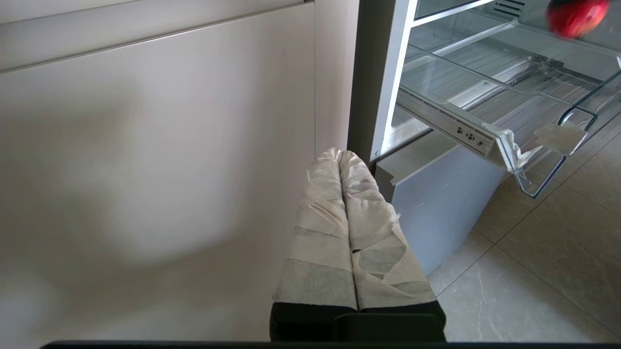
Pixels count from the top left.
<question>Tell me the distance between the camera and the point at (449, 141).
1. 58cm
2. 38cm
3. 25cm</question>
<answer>1</answer>
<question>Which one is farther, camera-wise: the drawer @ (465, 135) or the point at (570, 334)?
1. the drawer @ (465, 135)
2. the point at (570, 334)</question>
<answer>2</answer>
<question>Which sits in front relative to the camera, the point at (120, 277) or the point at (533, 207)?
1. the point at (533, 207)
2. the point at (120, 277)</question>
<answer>2</answer>
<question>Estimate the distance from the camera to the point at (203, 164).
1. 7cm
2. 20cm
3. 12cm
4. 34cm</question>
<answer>4</answer>
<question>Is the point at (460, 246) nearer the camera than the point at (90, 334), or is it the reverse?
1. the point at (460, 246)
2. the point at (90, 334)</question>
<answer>2</answer>
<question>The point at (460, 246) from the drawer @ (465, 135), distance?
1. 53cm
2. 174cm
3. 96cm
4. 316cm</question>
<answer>3</answer>
